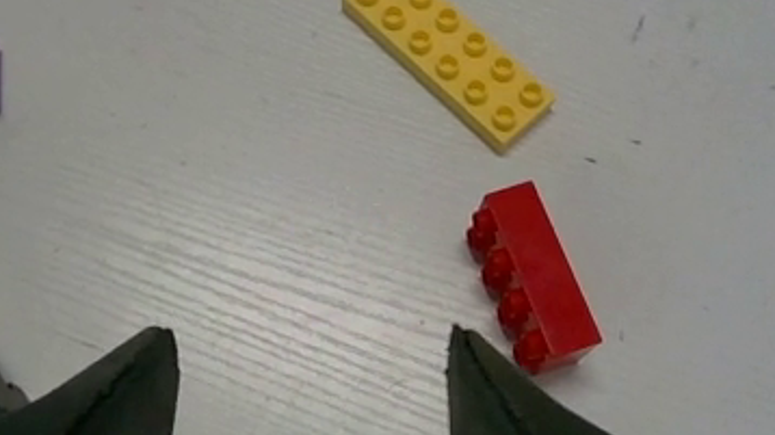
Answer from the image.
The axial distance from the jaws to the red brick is ten centimetres.
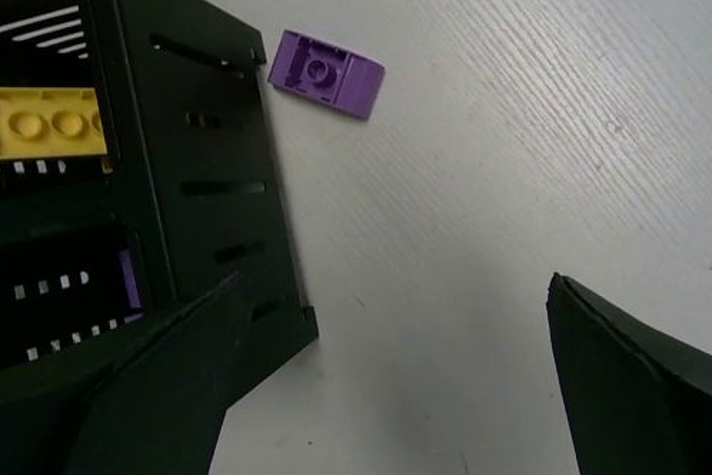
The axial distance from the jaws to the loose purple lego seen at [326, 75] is eighteen centimetres.
